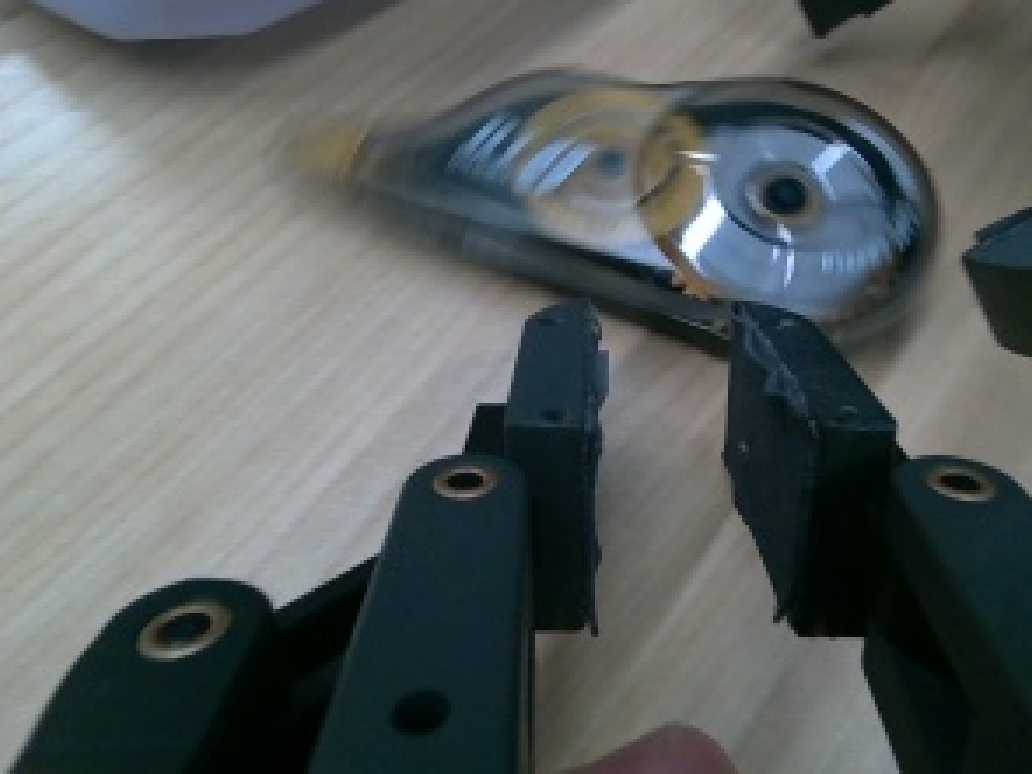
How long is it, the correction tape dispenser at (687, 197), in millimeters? 88 mm
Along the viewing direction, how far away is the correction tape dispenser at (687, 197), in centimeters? 11.6 cm
